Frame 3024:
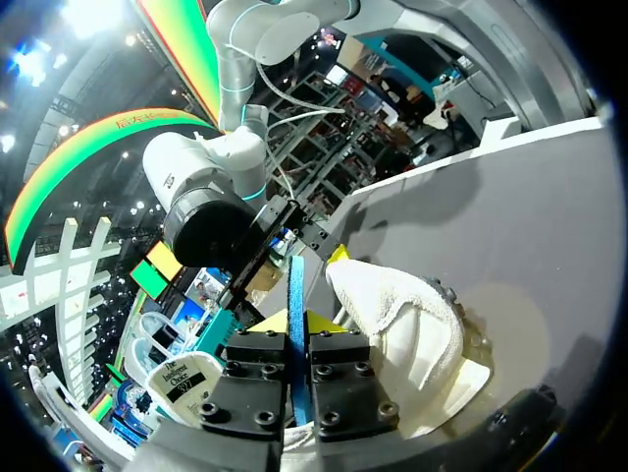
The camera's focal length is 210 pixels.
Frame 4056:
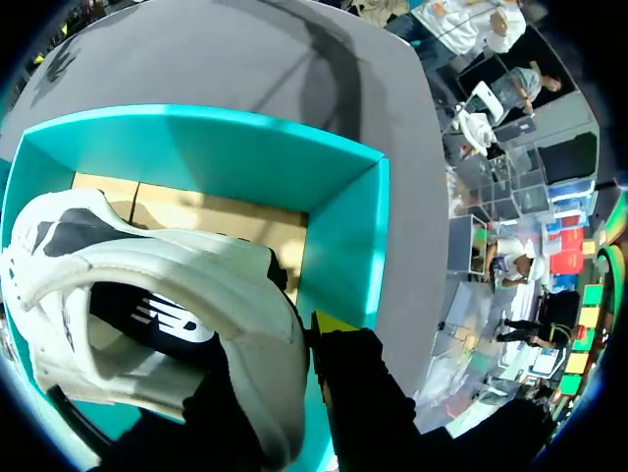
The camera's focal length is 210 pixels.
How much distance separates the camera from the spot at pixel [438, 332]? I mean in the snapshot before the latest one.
74 millimeters
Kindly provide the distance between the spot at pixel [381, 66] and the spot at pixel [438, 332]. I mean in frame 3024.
4847 millimeters
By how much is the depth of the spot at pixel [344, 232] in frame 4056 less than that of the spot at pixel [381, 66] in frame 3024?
2905 millimeters
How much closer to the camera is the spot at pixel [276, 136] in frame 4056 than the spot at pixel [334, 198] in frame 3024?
2234 millimeters
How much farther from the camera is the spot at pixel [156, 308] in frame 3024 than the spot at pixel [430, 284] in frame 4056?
4436 millimeters
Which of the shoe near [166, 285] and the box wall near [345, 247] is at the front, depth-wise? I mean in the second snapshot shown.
the shoe
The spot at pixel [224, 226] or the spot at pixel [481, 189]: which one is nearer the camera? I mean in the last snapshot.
the spot at pixel [224, 226]
